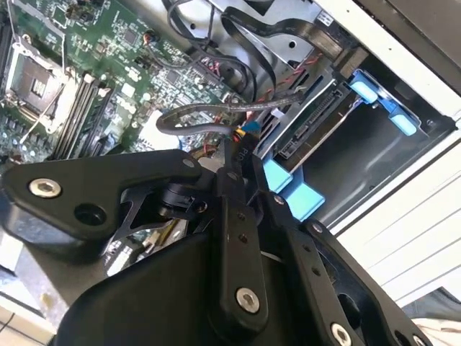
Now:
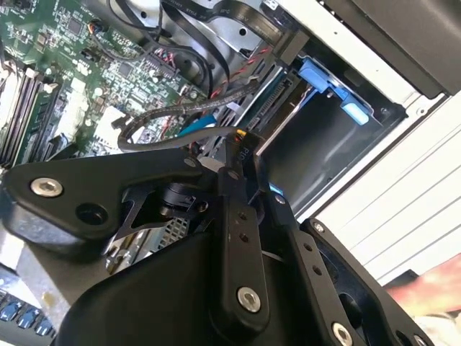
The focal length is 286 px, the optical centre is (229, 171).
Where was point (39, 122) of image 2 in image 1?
[91, 123]
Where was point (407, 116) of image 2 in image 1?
[456, 128]
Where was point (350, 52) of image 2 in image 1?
[403, 67]
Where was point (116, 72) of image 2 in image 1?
[164, 79]
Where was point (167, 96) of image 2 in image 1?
[210, 102]
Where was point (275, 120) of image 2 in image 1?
[323, 128]
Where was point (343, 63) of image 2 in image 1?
[394, 76]
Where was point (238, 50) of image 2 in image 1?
[286, 62]
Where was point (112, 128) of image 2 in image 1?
[156, 130]
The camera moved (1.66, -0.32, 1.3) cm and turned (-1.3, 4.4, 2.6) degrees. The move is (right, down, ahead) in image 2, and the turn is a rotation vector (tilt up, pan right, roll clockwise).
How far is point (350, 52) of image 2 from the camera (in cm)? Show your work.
Match in image 1: (403, 67)
Lens distortion: small
Corrected for the turn = (403, 67) rotated by (1.3, -4.4, -2.6) degrees = (371, 57)
Disparity in x = 371 - 350 = 21 px
Pixels from centre = 371 - 229 = 142 px
Depth = (focal length × move right - pixels from centre × move ahead) / disparity = (286 × 1.66 - 142 × 1.3) / 21 = (474.76 - 184.6) / 21 = 290.16 / 21 = 13.8 cm
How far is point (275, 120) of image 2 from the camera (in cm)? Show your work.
Match in image 1: (323, 128)
Lens distortion: small
Corrected for the turn = (323, 128) rotated by (1.3, -4.4, -2.6) degrees = (297, 119)
Disparity in x = 297 - 275 = 22 px
Pixels from centre = 297 - 229 = 68 px
Depth = (focal length × move right - pixels from centre × move ahead) / disparity = (286 × 1.66 - 68 × 1.3) / 22 = (474.76 - 88.4) / 22 = 386.36 / 22 = 17.6 cm
